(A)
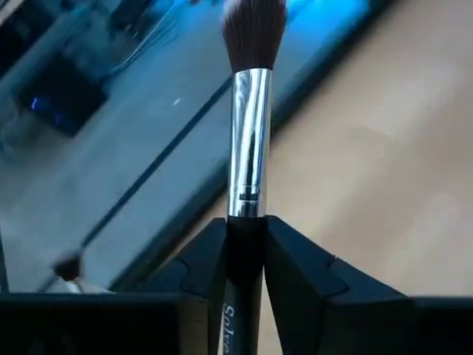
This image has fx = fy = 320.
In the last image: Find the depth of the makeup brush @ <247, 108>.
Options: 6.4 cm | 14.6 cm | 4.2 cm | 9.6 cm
9.6 cm

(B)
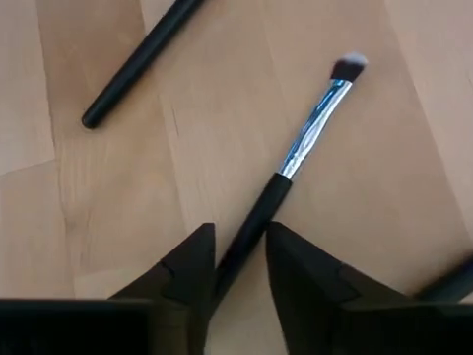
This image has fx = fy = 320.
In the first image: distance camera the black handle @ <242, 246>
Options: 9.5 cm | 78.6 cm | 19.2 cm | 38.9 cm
9.5 cm

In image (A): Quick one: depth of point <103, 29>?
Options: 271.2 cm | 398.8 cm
271.2 cm

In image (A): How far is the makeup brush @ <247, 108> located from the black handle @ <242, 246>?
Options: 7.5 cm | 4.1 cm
4.1 cm

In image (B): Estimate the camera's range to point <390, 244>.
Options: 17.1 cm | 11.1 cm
11.1 cm

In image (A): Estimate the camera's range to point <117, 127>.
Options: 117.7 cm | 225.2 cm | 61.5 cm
225.2 cm

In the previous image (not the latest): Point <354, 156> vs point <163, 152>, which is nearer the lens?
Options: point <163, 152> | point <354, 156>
point <354, 156>

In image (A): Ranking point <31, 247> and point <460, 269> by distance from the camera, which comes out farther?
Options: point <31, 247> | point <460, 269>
point <31, 247>

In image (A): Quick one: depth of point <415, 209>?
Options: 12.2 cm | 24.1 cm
24.1 cm

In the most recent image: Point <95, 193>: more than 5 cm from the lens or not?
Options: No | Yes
Yes

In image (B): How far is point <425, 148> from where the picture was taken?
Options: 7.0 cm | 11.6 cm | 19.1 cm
11.6 cm

